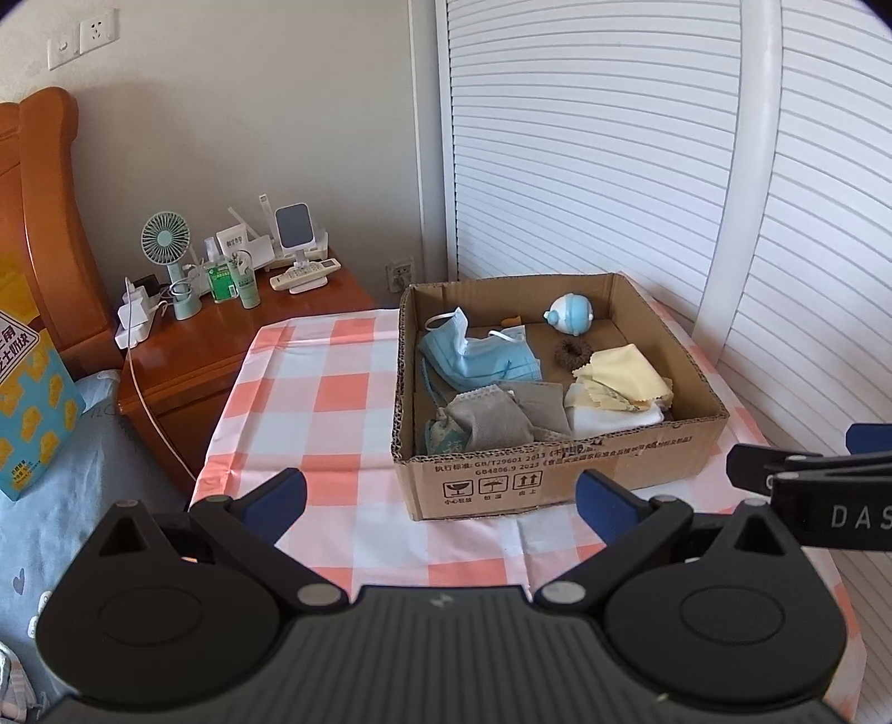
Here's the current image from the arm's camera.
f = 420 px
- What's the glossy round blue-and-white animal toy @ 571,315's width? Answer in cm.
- Somewhere near 4.9 centimetres.
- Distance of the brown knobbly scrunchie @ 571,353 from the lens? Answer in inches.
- The camera is 17.0 inches from the brown knobbly scrunchie @ 571,353.
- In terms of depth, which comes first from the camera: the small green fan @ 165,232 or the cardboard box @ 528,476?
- The cardboard box sits closer.
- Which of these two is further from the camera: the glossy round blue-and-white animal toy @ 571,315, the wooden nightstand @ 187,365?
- Probably the wooden nightstand.
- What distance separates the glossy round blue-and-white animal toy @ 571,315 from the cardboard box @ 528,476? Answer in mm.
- Around 225 millimetres, point to point.
